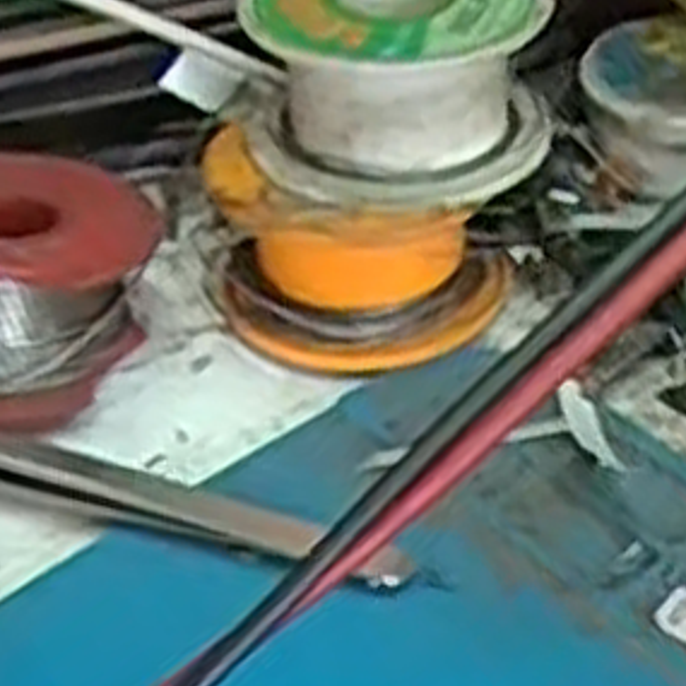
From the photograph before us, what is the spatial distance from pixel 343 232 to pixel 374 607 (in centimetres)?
6.7

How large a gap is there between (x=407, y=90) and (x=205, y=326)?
6.6cm

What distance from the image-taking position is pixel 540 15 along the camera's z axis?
0.944ft

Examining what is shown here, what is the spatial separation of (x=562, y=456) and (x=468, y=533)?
23mm

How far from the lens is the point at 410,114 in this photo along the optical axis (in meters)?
0.28

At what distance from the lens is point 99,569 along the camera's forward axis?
10.68 inches

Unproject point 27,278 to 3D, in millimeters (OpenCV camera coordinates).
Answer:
(-53, -11, 291)

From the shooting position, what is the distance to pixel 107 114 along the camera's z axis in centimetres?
34.1

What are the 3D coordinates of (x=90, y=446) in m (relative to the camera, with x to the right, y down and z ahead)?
(-0.042, 0.017, 0.293)

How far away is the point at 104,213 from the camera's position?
30.3 centimetres

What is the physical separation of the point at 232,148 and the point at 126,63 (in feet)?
0.14

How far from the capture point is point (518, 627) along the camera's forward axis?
255 mm

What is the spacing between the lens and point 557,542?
0.27 metres

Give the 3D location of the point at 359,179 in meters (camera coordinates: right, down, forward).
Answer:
(0.003, -0.028, 0.297)

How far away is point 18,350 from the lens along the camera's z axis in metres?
0.29

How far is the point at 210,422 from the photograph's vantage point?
299 millimetres
